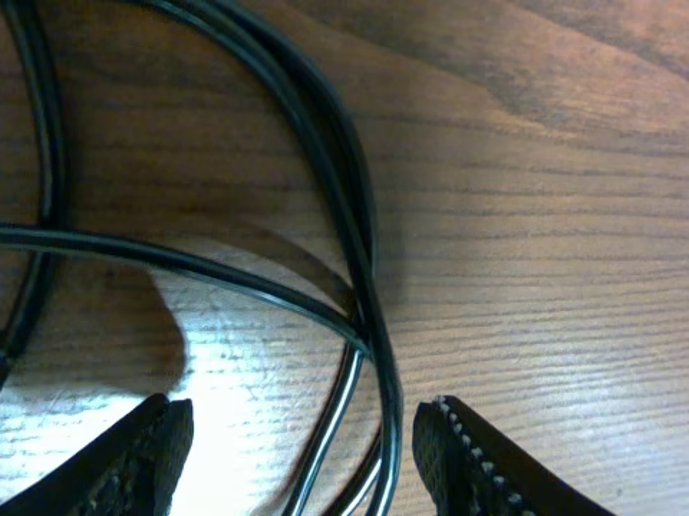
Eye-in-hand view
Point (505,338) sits 13.4 cm from the camera.
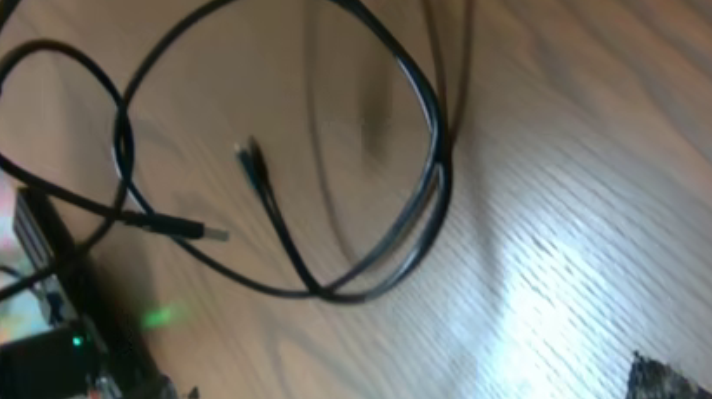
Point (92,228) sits 52.1 cm from the camera.
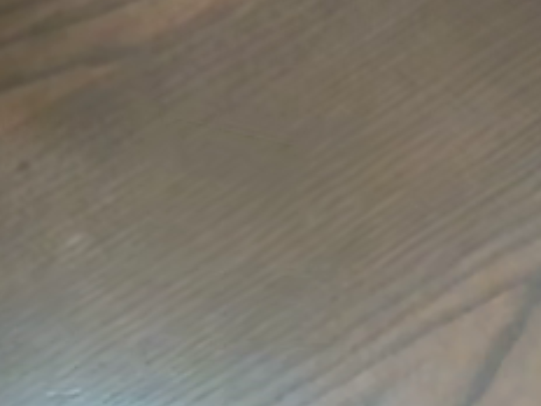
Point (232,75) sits 33.2 cm from the camera.
